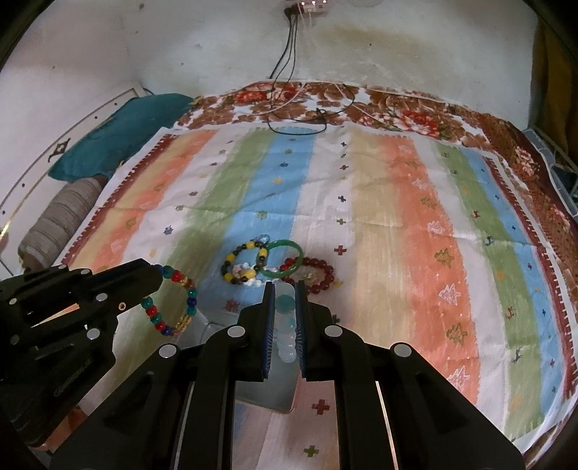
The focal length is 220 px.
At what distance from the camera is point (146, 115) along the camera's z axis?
69.1cm

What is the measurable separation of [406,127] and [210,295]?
76.5cm

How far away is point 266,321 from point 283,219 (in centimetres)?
31.7

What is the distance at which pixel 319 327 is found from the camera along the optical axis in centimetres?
8.4

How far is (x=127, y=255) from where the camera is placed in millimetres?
365

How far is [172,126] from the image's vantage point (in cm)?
77.4

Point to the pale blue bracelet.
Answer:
(287, 336)

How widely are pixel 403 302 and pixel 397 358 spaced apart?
0.835 ft

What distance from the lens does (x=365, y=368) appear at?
0.058 metres

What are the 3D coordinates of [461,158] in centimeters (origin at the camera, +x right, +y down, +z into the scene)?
(53.7, -24.1, 50.5)

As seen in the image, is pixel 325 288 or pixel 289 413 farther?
pixel 325 288

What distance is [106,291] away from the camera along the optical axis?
0.289 ft

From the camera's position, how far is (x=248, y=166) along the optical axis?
0.520m

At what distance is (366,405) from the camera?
4.4 centimetres

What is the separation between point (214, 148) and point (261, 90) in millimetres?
448

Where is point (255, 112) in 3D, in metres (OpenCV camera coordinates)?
(-0.121, -0.464, 0.737)

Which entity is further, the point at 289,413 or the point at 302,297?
the point at 289,413

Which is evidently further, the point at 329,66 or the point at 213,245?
the point at 329,66
